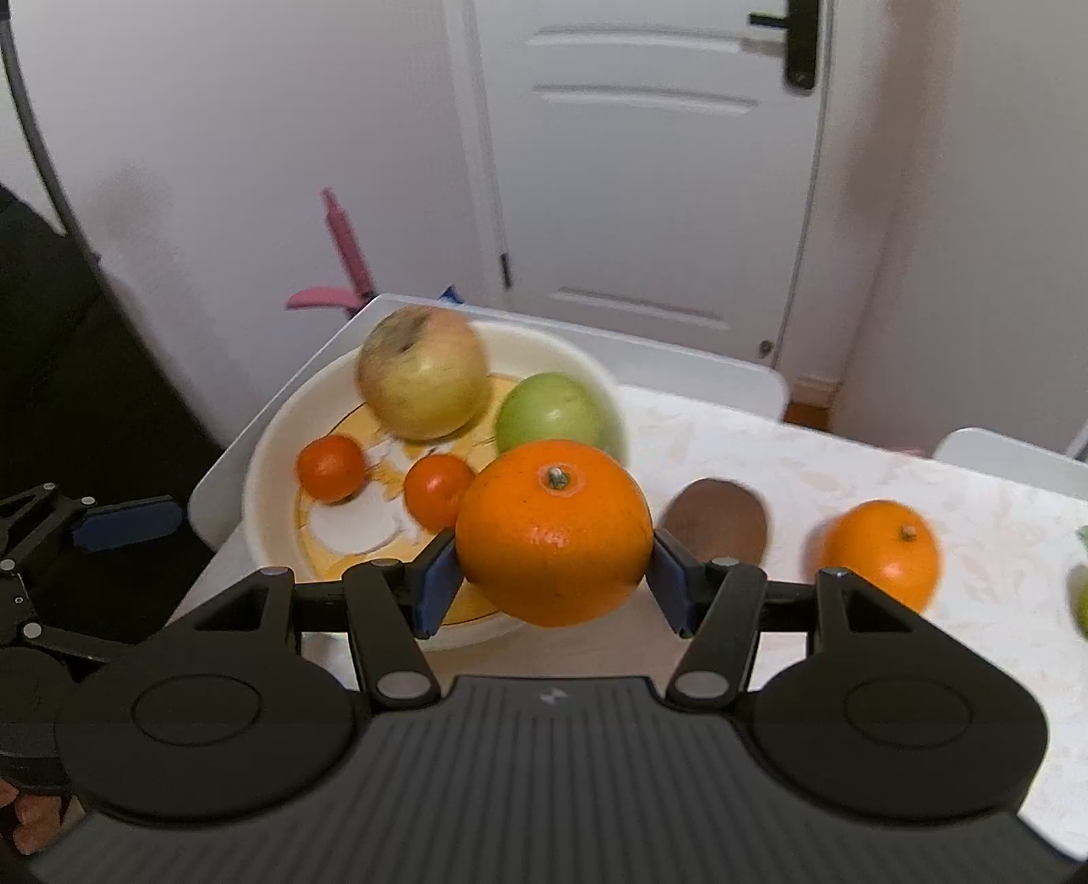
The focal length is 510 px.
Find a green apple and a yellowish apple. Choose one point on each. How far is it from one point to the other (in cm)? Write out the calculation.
Green apple: pixel (555, 412), depth: about 22.8 cm
Yellowish apple: pixel (422, 381), depth: about 24.1 cm
Difference across the image: about 6.6 cm
Depth difference = 24.1 - 22.8 = 1.3 cm
Distance = sqrt(difference across the image^2 + depth difference^2) = sqrt(6.6^2 + 1.3^2) = 6.7 cm
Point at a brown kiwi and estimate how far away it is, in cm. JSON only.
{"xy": [718, 521], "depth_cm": 20.7}
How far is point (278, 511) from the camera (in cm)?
23.9
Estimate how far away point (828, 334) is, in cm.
113.7
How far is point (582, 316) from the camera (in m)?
1.418
